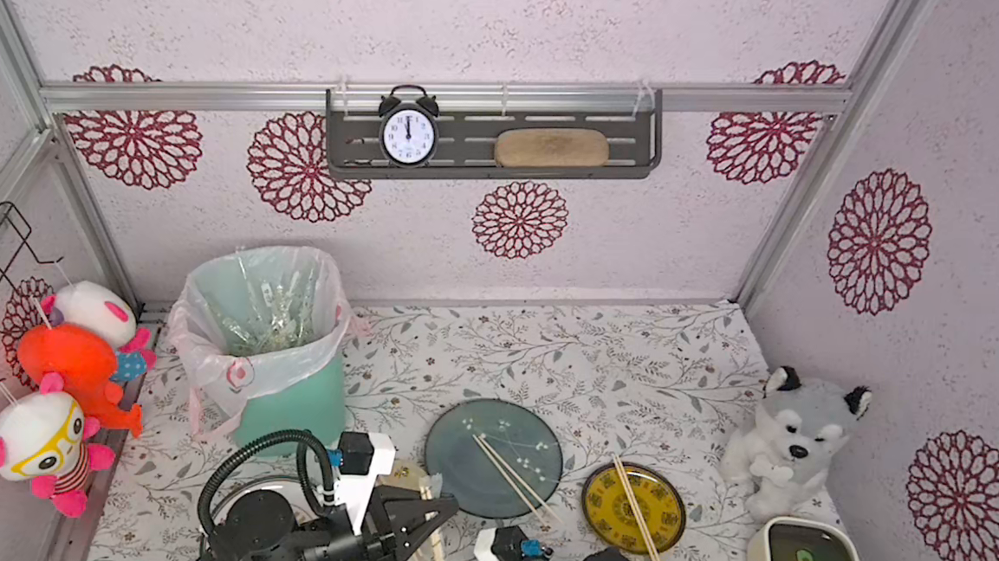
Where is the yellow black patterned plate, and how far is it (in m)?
(607, 510), 0.963 m
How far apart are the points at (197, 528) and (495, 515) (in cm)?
43.7
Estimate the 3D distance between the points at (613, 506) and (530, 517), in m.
0.132
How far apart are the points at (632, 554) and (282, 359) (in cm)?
55.8
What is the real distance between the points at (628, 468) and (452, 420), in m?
0.282
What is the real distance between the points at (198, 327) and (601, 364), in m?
0.685
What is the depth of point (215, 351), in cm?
81.9
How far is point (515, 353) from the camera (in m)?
1.166
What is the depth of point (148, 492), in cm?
98.5
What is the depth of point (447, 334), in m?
1.196
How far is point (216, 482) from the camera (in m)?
0.498
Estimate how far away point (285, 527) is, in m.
0.537
